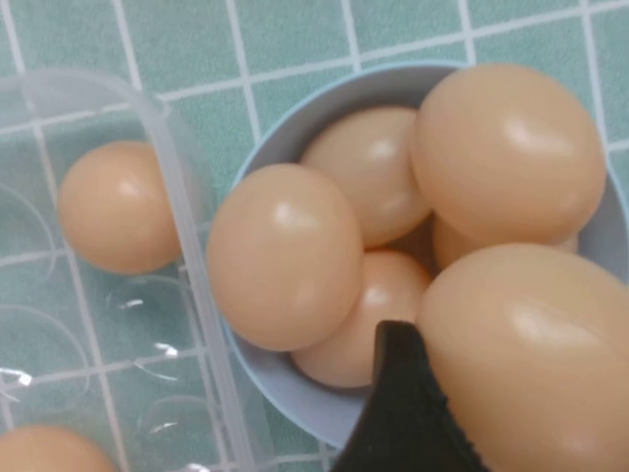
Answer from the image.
**Question:** Between the box wall at (188, 255) and the large tan egg at (536, 364), which is at greater depth?
**Answer:** box wall

**Question:** Is pixel (500, 348) less than 6 inches out from the lens? (yes/no)
**Answer:** yes

**Question:** Can you tell how far pixel (268, 107) is from the camera in inches?
**Answer:** 9.0

**Question:** What depth would a depth sensor at the camera report for pixel (417, 439) in inches?
**Answer:** 2.8

**Question:** pixel (11, 88) or pixel (380, 417) nearer to camera
**Answer:** pixel (380, 417)

**Question:** camera to pixel (575, 287) distance pls
Measure in inches.
**Answer:** 4.4

**Question:** Could you estimate how far pixel (128, 250) is from the camera in inches?
**Answer:** 7.7

